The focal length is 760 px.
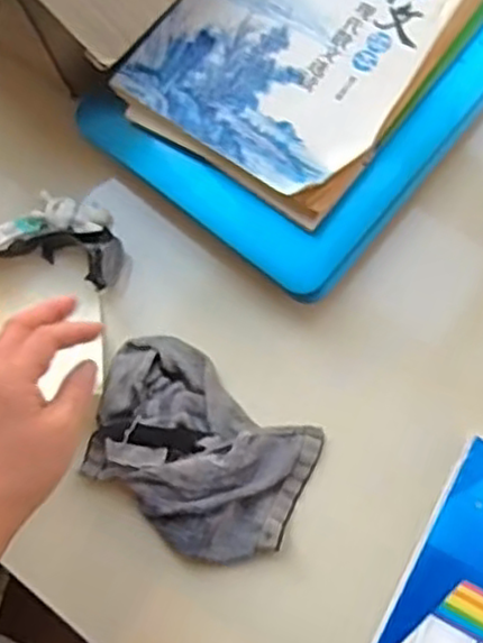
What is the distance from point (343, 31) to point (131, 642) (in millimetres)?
510

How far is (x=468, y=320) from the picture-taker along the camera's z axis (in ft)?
2.019

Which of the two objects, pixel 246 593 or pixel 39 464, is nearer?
pixel 39 464

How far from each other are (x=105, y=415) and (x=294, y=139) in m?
0.264

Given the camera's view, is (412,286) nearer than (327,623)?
No

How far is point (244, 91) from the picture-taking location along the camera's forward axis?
2.029ft

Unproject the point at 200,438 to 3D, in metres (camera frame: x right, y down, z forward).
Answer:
(-0.031, 0.090, 0.597)

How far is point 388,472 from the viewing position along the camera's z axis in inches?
23.22

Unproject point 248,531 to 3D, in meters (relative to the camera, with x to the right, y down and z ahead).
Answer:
(0.006, 0.158, 0.578)

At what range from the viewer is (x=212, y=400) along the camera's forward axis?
0.613 m

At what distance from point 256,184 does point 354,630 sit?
346 millimetres

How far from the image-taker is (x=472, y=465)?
1.874ft

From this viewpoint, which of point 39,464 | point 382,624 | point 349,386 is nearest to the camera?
point 39,464

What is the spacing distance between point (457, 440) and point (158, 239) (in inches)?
12.00

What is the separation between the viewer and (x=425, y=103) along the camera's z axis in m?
0.638

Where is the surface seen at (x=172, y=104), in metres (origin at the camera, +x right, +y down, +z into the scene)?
(-0.055, -0.176, 0.620)

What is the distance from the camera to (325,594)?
22.65 inches

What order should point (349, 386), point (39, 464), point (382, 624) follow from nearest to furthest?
point (39, 464) < point (382, 624) < point (349, 386)

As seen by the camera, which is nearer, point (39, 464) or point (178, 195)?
point (39, 464)

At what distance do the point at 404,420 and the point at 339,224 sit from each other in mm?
165

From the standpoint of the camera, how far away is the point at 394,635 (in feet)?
1.798

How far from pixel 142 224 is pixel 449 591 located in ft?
1.281

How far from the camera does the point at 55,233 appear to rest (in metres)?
0.660
